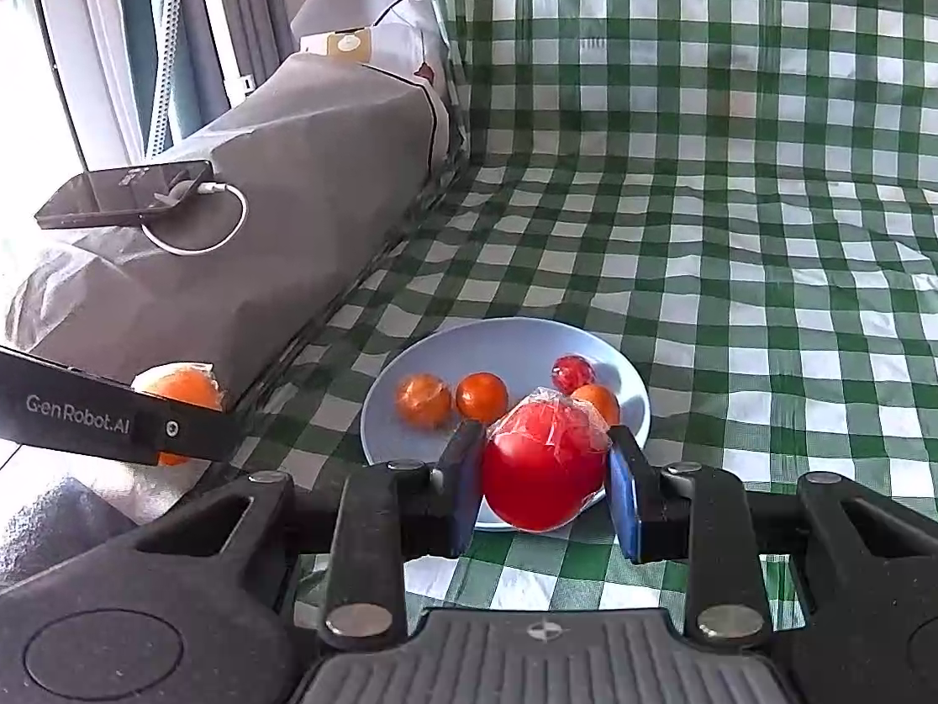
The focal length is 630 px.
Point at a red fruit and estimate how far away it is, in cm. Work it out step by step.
Location: (546, 454)
Endpoints: (494, 511), (588, 417)
Apparent span = √((588 - 494)² + (511 - 417)²) = 133 px
Actual span ≈ 2.8 cm
Distance = focal length × actual span / apparent span = 630 × 2.8 / 133 = 13.3 cm
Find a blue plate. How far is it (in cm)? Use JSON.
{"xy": [519, 348], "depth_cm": 49.1}
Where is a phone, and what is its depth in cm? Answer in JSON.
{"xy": [113, 196], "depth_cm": 40.9}
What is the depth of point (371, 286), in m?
0.587
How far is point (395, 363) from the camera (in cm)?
46.2
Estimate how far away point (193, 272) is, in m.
0.397
